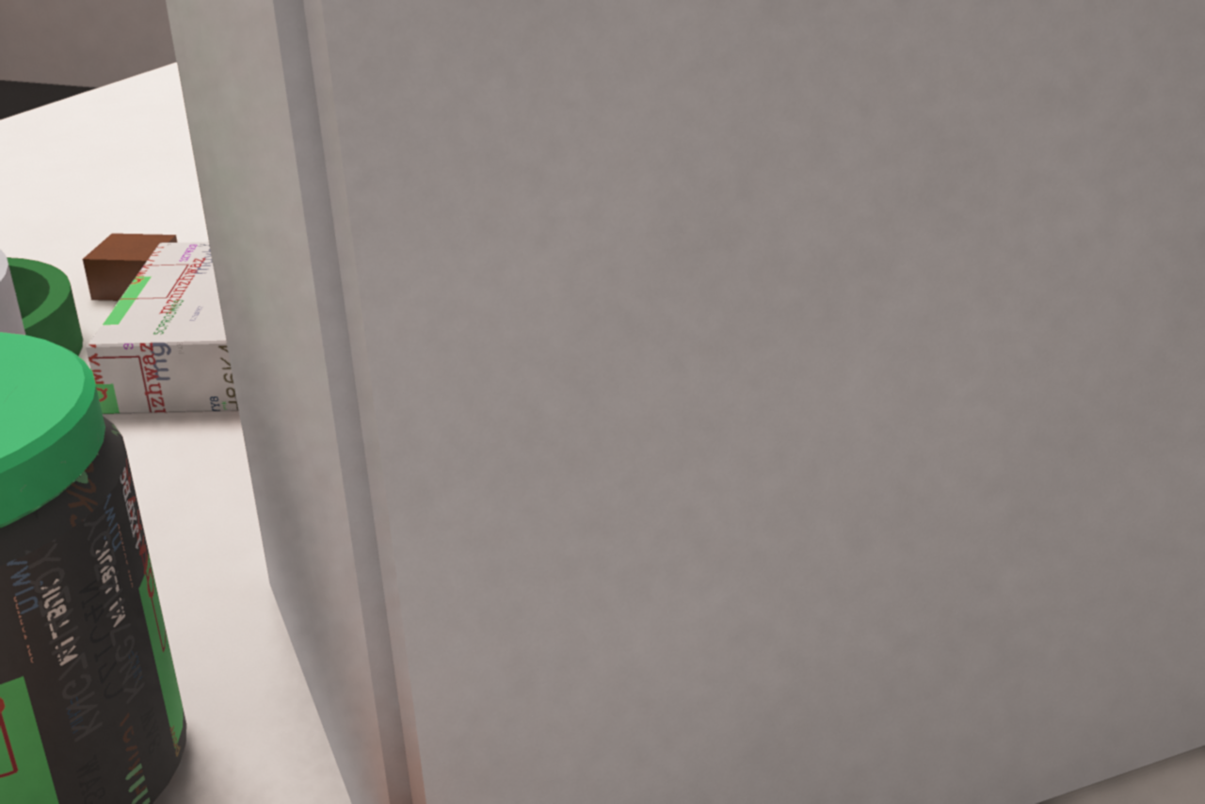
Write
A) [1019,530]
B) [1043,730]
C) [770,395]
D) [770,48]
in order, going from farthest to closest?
[1043,730] → [1019,530] → [770,395] → [770,48]

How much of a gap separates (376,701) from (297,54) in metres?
0.125

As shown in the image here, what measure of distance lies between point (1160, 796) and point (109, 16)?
391.7cm

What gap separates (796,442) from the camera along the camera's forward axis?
0.954 feet

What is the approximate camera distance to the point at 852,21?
0.257m

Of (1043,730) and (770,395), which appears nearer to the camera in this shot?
(770,395)

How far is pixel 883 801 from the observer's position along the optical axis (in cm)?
34.3

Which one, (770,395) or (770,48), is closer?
(770,48)

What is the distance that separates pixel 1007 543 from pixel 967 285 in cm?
6.3

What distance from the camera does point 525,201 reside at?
24.9 cm

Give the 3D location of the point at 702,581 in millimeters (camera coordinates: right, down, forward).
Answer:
(19, 34, 297)

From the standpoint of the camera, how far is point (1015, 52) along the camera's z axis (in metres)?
0.271

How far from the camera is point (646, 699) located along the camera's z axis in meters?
0.304

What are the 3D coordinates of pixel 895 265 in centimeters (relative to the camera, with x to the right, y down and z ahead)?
(5.3, -2.5, 28.2)

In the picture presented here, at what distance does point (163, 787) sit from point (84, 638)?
0.179 feet

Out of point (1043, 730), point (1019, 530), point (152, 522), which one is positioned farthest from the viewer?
point (152, 522)

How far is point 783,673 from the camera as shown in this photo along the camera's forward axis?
1.034 ft

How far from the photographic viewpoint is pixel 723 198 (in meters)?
0.262

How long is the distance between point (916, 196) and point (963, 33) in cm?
2.9

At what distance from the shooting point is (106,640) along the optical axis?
13.71 inches

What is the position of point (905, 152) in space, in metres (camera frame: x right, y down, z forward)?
(0.052, -0.043, 0.272)

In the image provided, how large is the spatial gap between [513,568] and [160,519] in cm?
25.1
